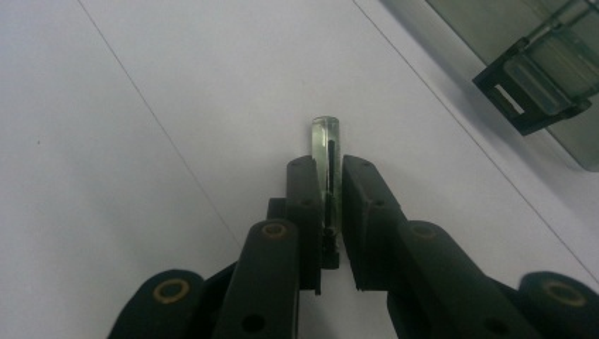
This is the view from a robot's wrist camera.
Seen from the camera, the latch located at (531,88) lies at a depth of 3.6 inches.
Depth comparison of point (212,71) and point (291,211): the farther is point (212,71).
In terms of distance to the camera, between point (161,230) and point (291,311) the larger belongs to point (161,230).
